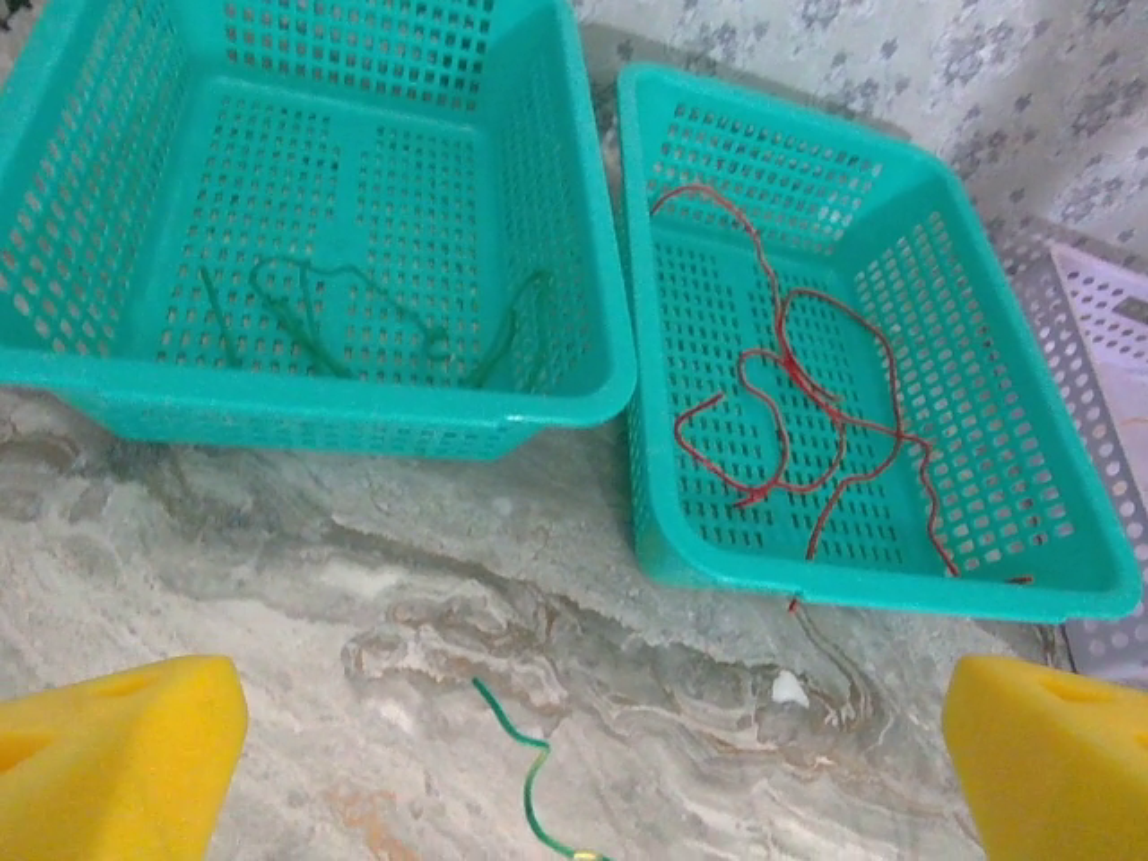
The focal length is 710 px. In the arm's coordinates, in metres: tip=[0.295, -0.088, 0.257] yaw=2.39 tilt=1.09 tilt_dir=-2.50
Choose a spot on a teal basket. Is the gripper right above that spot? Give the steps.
Teal basket: at (300, 223)
Where the gripper would land: (399, 846)
Error right in the picture ≈ -0.111 m
Error up in the picture ≈ 0.324 m
Picture right, in the arm's axes = (cos(yaw), sin(yaw)) = (cos(2.39), sin(2.39)) = (-0.731, 0.683)
Picture up, in the arm's axes = (-sin(yaw), cos(yaw)) = (-0.683, -0.731)
Move = error right × picture right + error up × picture up = -0.111 × (-0.731, 0.683) + 0.324 × (-0.683, -0.731) = (-0.140, -0.313) m
Target = tip + move = (0.295, -0.088) + (-0.140, -0.313) = (0.155, -0.401) m
Length of the move = √((-0.140)² + (-0.313)²) = 0.343 m
Lined up (within 0.02 m)? 0.343 ≥ 0.02, so no
